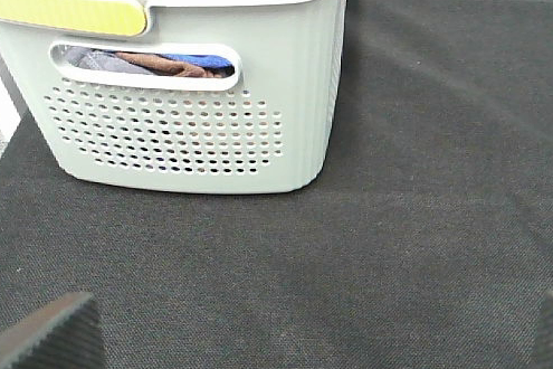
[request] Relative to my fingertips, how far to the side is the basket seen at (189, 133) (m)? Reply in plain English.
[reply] Just about 0.091 metres to the left.
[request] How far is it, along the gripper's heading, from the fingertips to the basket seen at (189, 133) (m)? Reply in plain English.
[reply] 0.288 metres along the approach axis.
